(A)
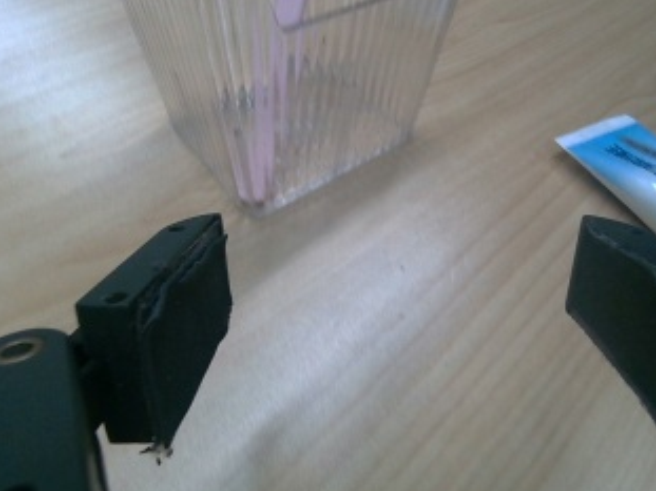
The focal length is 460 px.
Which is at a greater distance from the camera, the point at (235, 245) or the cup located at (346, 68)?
The point at (235, 245).
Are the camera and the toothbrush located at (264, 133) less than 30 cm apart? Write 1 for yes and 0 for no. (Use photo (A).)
1
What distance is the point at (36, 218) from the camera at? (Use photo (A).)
20.0 cm.
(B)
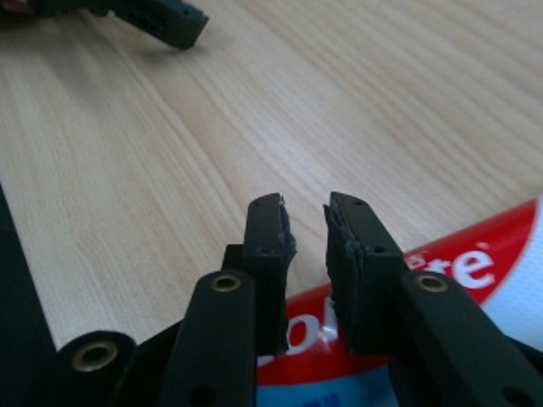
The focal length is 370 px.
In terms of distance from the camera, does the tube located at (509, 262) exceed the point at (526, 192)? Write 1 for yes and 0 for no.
0
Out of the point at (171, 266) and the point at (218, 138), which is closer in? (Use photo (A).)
The point at (171, 266).
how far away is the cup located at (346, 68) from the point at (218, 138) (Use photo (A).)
5.6 cm.
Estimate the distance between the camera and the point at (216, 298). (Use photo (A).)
9.9 cm.
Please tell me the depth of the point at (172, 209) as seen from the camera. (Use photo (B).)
15.9 cm.
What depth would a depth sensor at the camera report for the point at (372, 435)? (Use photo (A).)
15.6 cm.
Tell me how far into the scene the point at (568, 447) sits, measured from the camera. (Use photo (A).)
15.5 cm.
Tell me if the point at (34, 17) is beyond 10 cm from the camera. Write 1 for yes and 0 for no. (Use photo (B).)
1
